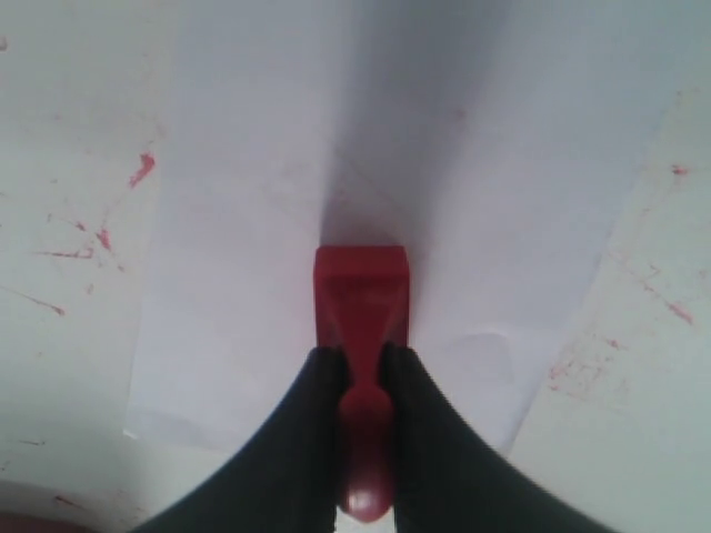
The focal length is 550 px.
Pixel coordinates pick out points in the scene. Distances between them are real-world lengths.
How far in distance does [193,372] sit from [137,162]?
5.8cm

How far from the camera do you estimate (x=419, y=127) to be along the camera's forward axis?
12.2 centimetres

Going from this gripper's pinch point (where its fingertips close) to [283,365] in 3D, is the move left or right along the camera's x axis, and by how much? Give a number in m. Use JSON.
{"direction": "left", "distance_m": 0.020}

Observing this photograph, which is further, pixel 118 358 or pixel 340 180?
pixel 118 358

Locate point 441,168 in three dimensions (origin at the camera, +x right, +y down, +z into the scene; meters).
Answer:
(0.020, -0.017, 0.126)

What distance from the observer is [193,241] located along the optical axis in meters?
0.134

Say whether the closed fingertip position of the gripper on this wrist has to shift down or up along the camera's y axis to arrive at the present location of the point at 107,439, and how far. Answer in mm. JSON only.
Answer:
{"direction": "down", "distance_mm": 25}

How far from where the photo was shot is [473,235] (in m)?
0.132

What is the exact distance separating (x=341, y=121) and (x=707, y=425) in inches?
5.14

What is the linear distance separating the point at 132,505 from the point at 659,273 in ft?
0.534

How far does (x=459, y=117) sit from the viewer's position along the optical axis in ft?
0.398

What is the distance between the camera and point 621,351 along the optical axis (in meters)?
0.144

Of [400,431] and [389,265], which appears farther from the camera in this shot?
[389,265]

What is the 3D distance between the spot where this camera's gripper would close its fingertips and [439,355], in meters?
0.033

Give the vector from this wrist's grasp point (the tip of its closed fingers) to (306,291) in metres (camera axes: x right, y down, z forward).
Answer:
(-0.014, -0.019, 0.019)

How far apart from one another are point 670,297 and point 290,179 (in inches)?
3.87

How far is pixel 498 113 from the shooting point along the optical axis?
0.121 meters

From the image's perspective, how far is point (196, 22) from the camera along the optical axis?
0.376ft

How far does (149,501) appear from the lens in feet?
0.548

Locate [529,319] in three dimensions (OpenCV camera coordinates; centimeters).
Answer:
(4.5, 2.0, 14.0)

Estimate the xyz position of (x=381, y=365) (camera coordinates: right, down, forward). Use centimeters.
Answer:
(0.5, 2.4, 10.7)

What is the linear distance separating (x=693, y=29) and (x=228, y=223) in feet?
0.359

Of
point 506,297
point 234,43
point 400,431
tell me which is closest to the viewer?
point 400,431

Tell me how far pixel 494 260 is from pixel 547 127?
0.033 metres

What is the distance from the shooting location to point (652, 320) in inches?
5.52

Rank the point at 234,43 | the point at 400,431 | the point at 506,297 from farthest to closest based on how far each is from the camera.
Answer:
the point at 506,297 > the point at 234,43 > the point at 400,431

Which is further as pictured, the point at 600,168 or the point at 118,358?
the point at 118,358
